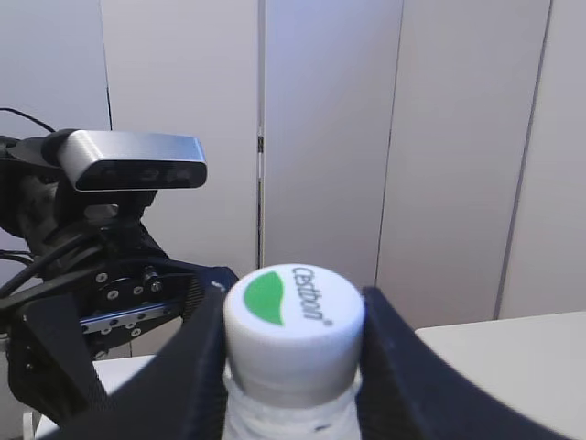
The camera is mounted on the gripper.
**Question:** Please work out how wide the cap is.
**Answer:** 0.028 meters

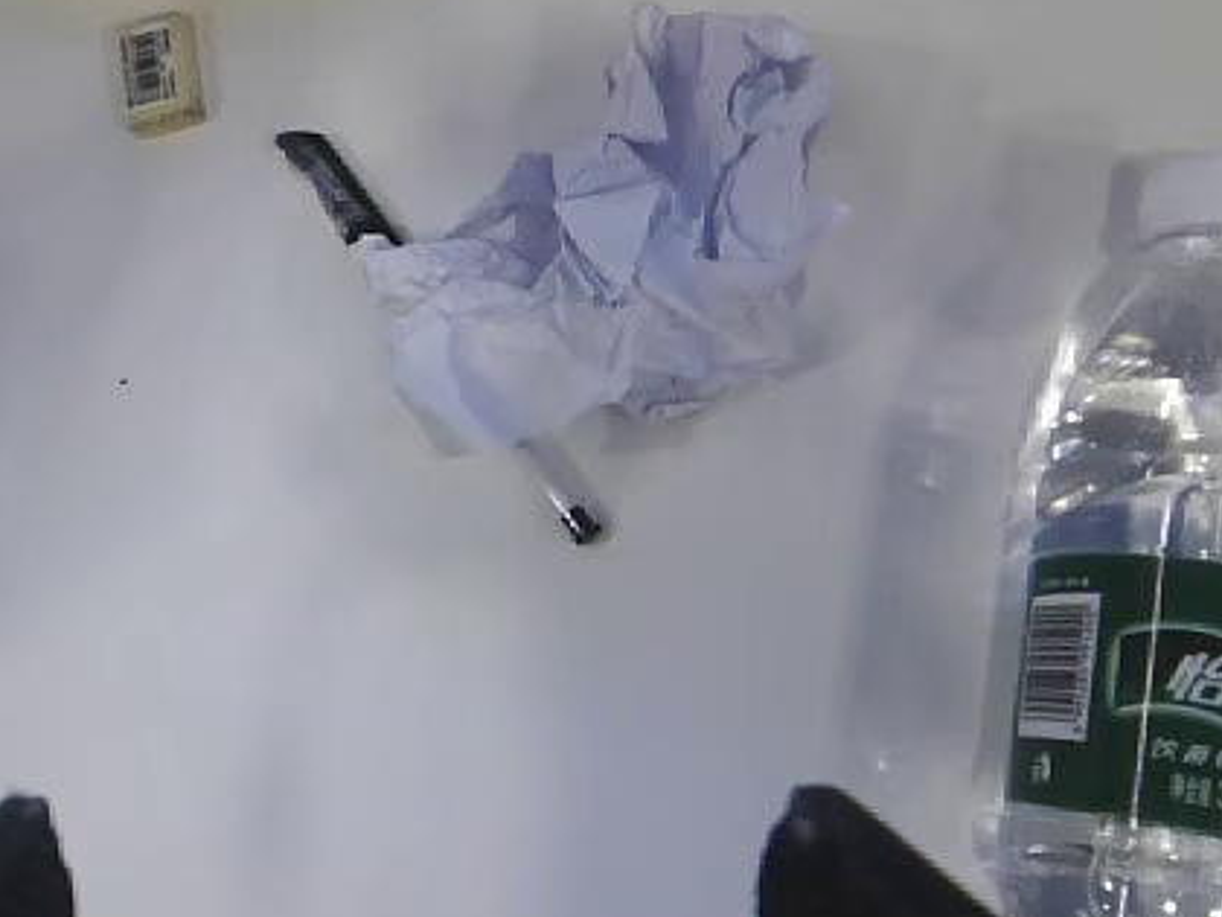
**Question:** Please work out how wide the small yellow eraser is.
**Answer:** 0.023 meters

